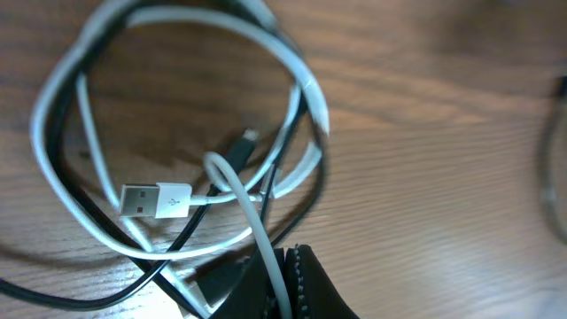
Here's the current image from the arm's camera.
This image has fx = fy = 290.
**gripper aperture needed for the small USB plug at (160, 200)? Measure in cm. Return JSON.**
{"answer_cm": 1.5}

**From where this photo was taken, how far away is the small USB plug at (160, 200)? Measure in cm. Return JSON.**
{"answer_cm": 13.4}

